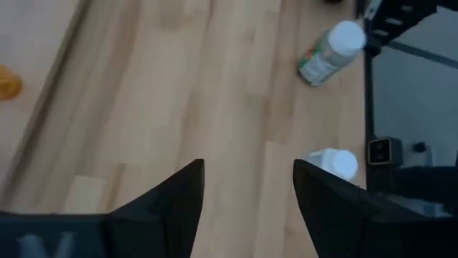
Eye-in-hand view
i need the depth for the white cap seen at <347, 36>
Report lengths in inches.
Roughly 13.4 inches.
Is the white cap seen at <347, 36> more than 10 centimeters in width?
no
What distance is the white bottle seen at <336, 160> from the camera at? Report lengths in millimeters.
About 323 millimeters.
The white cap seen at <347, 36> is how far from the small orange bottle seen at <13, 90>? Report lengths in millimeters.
roughly 456 millimeters
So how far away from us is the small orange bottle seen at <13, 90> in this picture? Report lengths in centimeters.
Roughly 28.6 centimeters.
